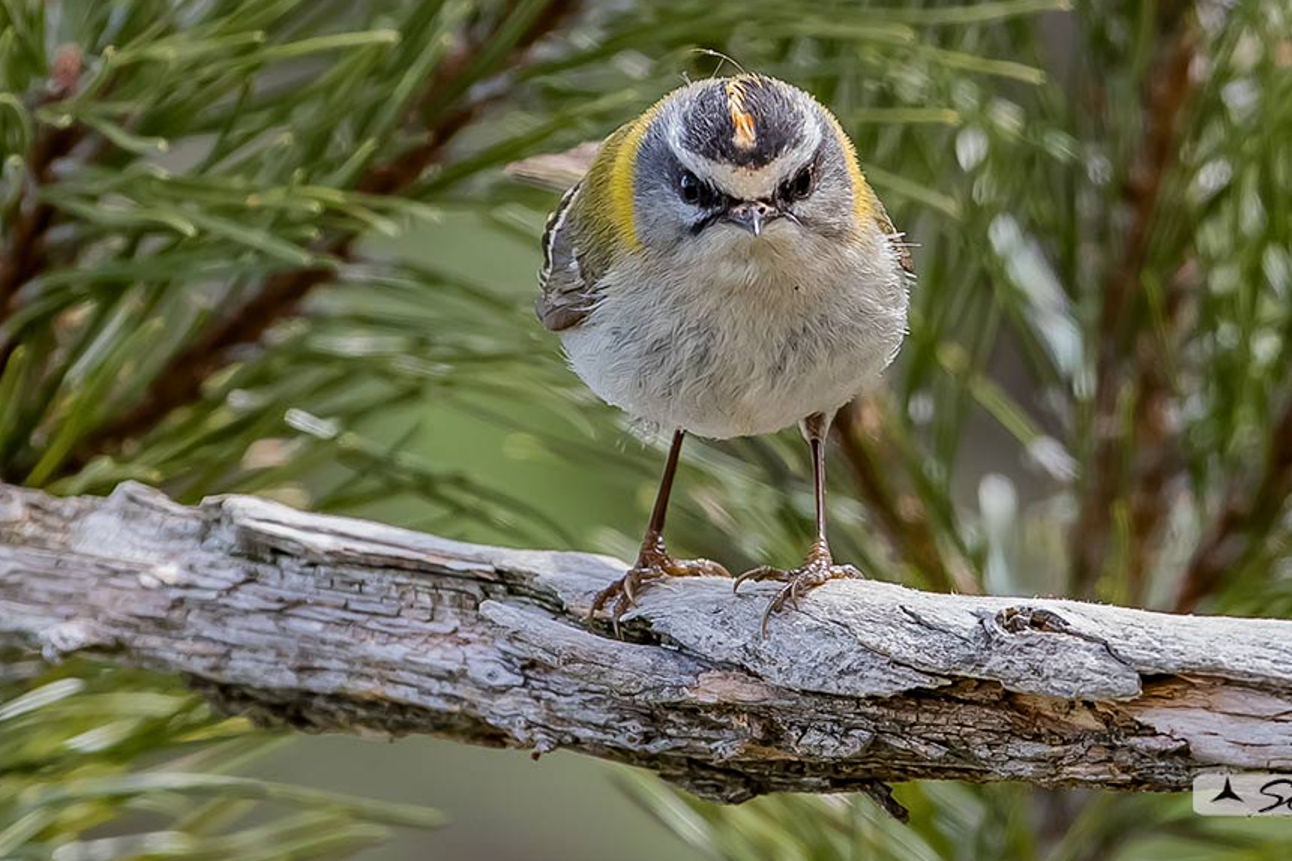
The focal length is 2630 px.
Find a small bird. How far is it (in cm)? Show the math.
Position in the image: (727, 288)
Endpoints: (722, 573), (727, 80)
Size in pixels = sqrt((727 - 722)**2 + (573 - 80)**2) = 493 px
Actual size ~ 6.5 cm
Depth = focal length * actual size / size in pixels = 2630 * 6.5 / 493 = 34.7 cm
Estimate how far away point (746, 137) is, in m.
0.346
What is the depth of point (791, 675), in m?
0.271
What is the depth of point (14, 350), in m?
0.318
